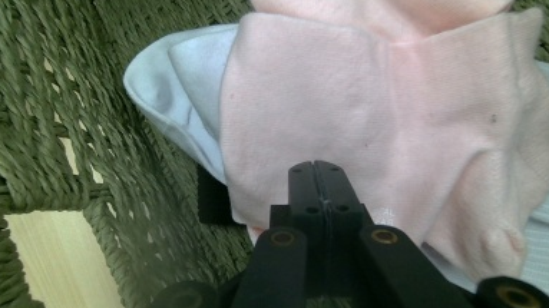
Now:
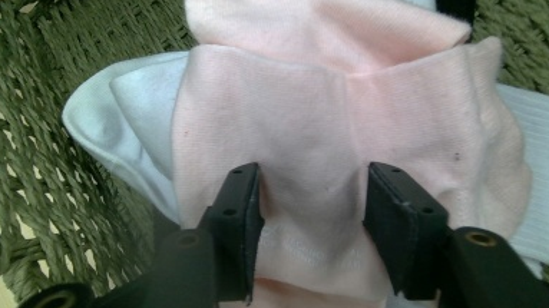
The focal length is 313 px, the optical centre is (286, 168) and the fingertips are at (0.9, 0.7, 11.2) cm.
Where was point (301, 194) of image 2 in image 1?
[341, 152]
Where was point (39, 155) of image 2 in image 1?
[102, 115]
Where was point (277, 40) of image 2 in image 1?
[329, 8]
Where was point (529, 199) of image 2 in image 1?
out of view
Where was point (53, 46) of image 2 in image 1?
[107, 21]
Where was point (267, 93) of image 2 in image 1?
[316, 54]
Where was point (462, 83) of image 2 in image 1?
[503, 48]
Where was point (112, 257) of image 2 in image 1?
[162, 211]
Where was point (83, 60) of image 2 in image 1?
[134, 35]
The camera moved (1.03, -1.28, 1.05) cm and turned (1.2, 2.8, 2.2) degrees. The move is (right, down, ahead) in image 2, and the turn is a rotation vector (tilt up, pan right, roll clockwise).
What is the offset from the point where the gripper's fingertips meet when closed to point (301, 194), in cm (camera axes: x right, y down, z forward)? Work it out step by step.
Match in image 1: (341, 152)
Lens distortion: small
Without the rotation = (341, 152) rotated by (-1.2, -2.8, -2.2) degrees = (325, 157)
Shift in y = 157 - 194 = -37 px
Pixels from centre = 157 - 168 = -11 px
Depth = (focal length * move down - pixels from centre * move ahead) / shift = (313 * (-1.28) - (-11) * 1.05) / (-37) = (-400.64 - (-11.55)) / (-37) = -389.09 / (-37) = 10.5 cm
Right of the camera = (x - centre x) * depth / focal length = (301 - 286) * 10.5 / 313 = 0.5 cm
Down from the camera = (y - centre y) * depth / focal length = (194 - 168) * 10.5 / 313 = 0.9 cm
From the fingertips = (right, down, depth) - fingertips = (0.5, 0.9, 10.5) - (0.9, 0.7, 11.2) = (-0.4, 0.2, -0.7) cm
Between the fingers? yes
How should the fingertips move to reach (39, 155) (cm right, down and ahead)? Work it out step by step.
Match in image 1: (102, 115)
Lens distortion: small
Without the rotation = (102, 115) rotated by (-1.2, -2.8, -2.2) degrees = (80, 128)
Shift in x = 80 - 39 = 41 px
Pixels from centre = 80 - 286 = -206 px
Depth = (focal length * move right - pixels from centre * move ahead) / shift = (313 * 1.03 - (-206) * 1.05) / 41 = (322.39 - (-216.3)) / 41 = 538.69 / 41 = 13.1 cm
Right of the camera ≈ -10.5 cm
Down from the camera ≈ -0.6 cm
From the fingertips = (right, down, depth) - fingertips = (-10.5, -0.6, 13.1) - (0.9, 0.7, 11.2) = (-11.4, -1.3, 1.9) cm
Between the fingers? no
